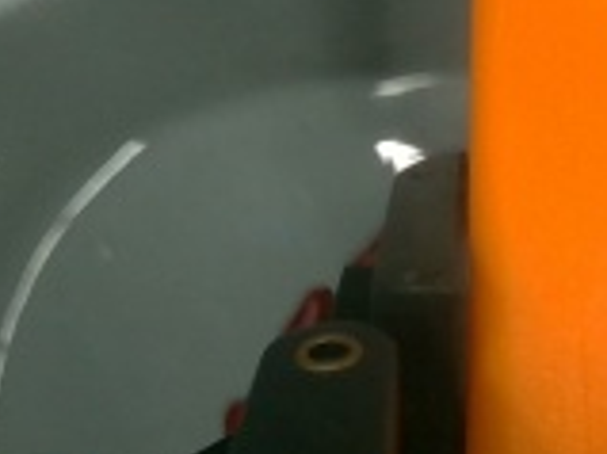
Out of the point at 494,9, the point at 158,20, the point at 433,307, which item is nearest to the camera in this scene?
the point at 433,307

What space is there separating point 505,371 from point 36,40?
0.144 m

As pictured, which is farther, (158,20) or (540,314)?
(158,20)

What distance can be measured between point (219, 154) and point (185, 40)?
0.028 meters

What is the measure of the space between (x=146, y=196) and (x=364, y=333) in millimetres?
133

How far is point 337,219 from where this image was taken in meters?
0.187

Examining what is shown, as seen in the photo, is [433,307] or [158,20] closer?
[433,307]

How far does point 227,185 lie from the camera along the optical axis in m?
0.198

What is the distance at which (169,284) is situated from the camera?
189mm

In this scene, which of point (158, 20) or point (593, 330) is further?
point (158, 20)

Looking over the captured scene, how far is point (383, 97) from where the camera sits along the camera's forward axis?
200 millimetres

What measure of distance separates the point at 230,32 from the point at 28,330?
79mm

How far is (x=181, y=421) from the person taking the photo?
0.174 meters

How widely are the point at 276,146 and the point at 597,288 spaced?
12.7 centimetres

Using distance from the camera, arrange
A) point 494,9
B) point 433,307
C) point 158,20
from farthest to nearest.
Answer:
point 158,20 > point 494,9 > point 433,307

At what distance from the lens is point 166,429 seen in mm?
174

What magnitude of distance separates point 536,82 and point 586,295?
0.091ft

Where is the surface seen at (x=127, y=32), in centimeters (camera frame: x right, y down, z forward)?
(-3.8, -4.4, 19.5)

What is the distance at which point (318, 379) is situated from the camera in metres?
0.070

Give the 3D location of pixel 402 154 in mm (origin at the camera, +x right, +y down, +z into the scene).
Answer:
(23, -17, 190)

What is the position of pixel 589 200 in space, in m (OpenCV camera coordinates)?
(0.031, -0.003, 0.085)

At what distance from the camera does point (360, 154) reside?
0.193 m

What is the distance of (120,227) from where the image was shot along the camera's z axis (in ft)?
0.653
